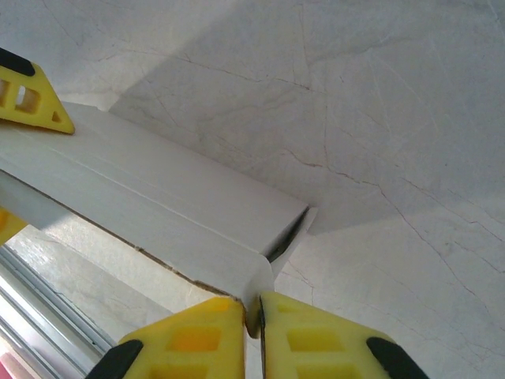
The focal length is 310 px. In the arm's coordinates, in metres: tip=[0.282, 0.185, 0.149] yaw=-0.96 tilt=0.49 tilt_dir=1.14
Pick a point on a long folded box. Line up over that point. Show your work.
Long folded box: pixel (158, 197)
Where the gripper would land: (266, 287)
Gap right in the picture ≈ -0.051 m
Gap up in the picture ≈ 0.031 m
Picture right, in the arm's axes = (cos(yaw), sin(yaw)) = (cos(-0.96), sin(-0.96)) = (0.574, -0.819)
Picture up, in the arm's axes = (-sin(yaw), cos(yaw)) = (0.819, 0.574)
Move = gap right · picture right + gap up · picture up = -0.051 · (0.574, -0.819) + 0.031 · (0.819, 0.574) = (-0.004, 0.060) m
New position = tip + move = (0.282, 0.185) + (-0.004, 0.060) = (0.278, 0.245) m
Length of the move = √((-0.004)² + 0.060²) = 0.060 m
Lined up before moving (within 0.02 m)? 0.060 ≥ 0.02, so no
